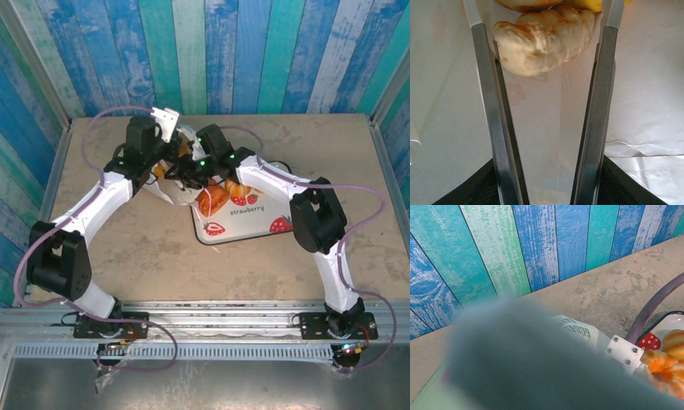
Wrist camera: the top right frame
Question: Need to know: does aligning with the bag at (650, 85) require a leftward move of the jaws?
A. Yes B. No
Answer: B. No

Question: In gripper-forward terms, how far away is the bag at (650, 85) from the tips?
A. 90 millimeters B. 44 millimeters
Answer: A. 90 millimeters

